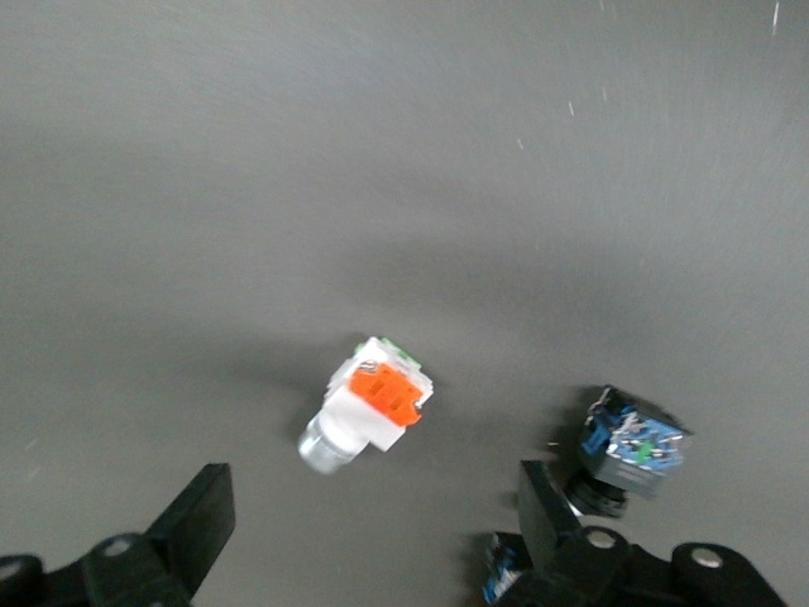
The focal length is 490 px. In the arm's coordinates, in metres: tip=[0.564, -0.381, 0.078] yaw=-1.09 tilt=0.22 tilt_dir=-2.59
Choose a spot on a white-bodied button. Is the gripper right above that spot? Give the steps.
White-bodied button: pixel (368, 407)
Spot straight below the gripper: (382, 410)
Error right in the image: about -0.006 m
Error up in the image: about 0.001 m
Image right, in the arm's axes = (cos(yaw), sin(yaw)) = (cos(-1.09), sin(-1.09)) = (0.462, -0.887)
Image up, in the arm's axes = (-sin(yaw), cos(yaw)) = (0.887, 0.462)
Move = error right * image right + error up * image up = -0.006 * (0.462, -0.887) + 0.001 * (0.887, 0.462) = (-0.002, 0.006) m
New position = tip + move = (0.564, -0.381) + (-0.002, 0.006) = (0.562, -0.375) m
Distance to move = sqrt((-0.002)^2 + 0.006^2) = 0.006 m
Lined up (within 0.02 m)? 0.006 < 0.02, so yes
